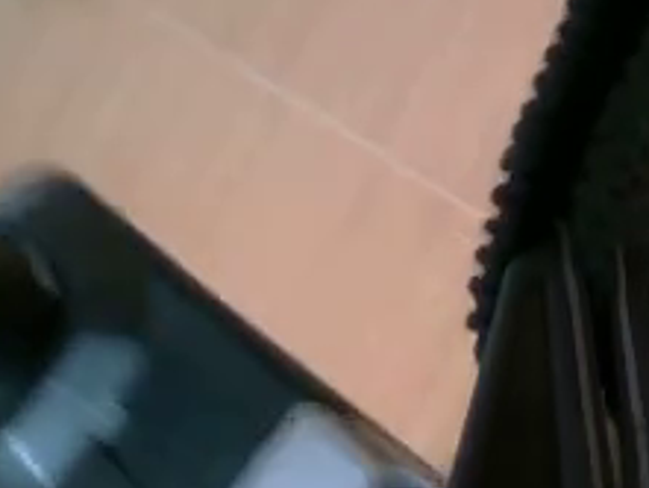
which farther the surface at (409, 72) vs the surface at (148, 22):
surface at (148, 22)
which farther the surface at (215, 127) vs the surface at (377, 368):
surface at (215, 127)
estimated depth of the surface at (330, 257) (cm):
156
